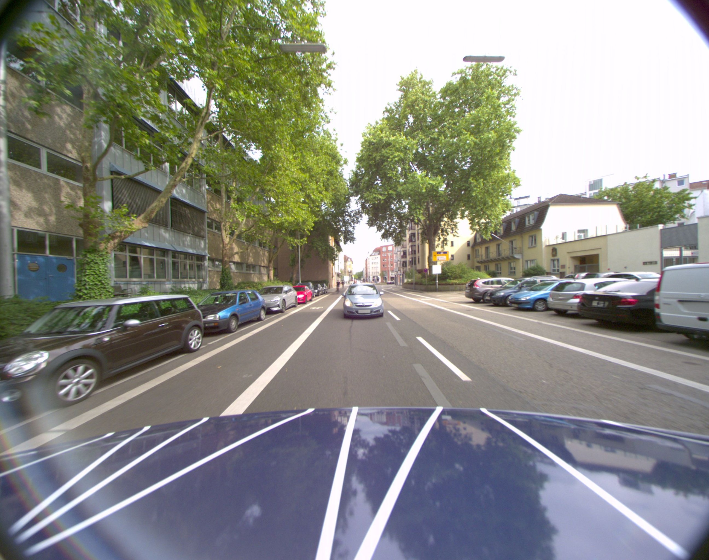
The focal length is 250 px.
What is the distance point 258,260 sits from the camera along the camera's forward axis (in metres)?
35.0

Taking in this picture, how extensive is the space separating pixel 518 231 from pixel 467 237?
1365 cm

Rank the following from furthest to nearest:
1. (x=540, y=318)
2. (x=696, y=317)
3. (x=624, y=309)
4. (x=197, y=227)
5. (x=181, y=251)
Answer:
(x=197, y=227), (x=181, y=251), (x=540, y=318), (x=624, y=309), (x=696, y=317)

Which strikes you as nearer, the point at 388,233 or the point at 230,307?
the point at 230,307

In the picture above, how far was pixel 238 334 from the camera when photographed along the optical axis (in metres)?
8.64

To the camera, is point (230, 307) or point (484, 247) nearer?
point (230, 307)

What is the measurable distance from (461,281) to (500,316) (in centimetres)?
1939

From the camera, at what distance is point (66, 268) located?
38.6ft

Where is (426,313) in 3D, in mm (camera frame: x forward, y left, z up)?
(11940, -3369, -1487)

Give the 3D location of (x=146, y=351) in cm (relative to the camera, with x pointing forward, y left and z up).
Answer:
(468, 394, -130)

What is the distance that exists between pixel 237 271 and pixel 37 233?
18.4m

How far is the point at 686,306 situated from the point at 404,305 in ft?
36.7

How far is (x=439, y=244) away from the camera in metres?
42.1

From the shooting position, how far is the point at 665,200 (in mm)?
31770

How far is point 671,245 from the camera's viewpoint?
62.2 feet

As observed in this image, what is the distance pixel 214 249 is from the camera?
24022 mm

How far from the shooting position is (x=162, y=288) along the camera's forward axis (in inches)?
660

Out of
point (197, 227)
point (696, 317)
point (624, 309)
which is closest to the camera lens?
point (696, 317)

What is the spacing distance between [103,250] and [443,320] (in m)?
13.3

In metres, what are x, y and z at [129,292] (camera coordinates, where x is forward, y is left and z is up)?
(14.28, 12.99, -0.54)

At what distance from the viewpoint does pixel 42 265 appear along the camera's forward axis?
1084cm

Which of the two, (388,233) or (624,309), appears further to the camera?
(388,233)

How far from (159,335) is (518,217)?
4430 centimetres
